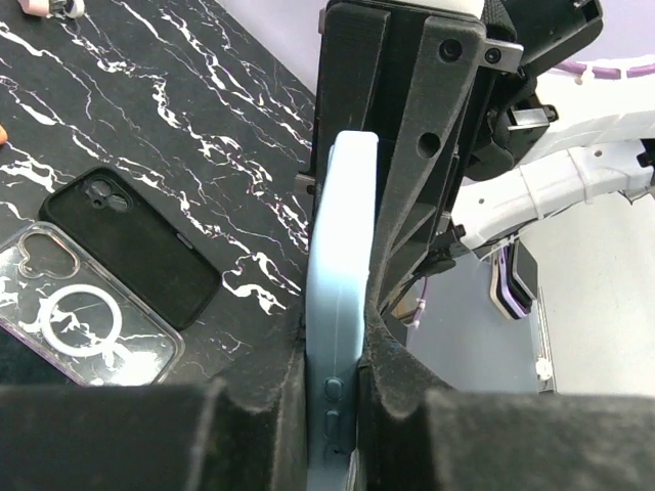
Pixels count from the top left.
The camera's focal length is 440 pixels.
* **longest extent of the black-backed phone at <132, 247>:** 154 millimeters.
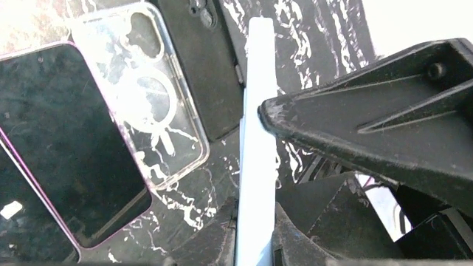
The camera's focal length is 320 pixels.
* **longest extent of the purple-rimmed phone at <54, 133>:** 142 millimeters.
